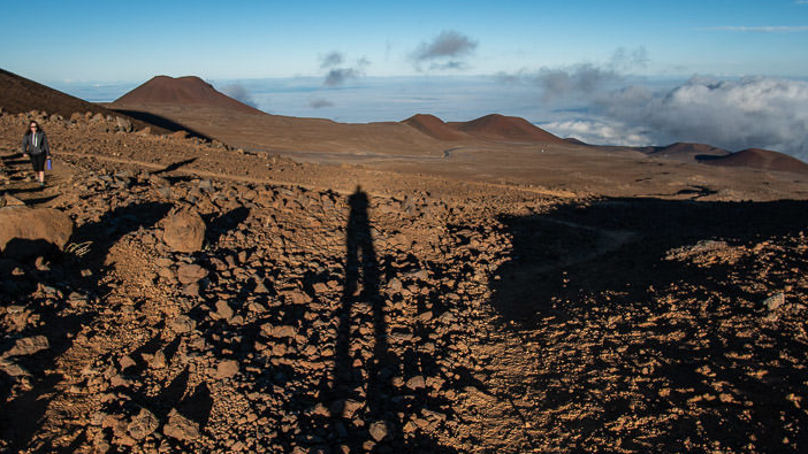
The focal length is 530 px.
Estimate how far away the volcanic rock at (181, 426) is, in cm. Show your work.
Edges: (167, 416), (200, 436)
Actual size ~ 28.1 cm
Apparent size = sqrt((200 - 167)**2 + (436 - 416)**2) = 39 px
Depth = focal length * actual size / apparent size = 530 * 28.1 / 39 = 381.9 cm
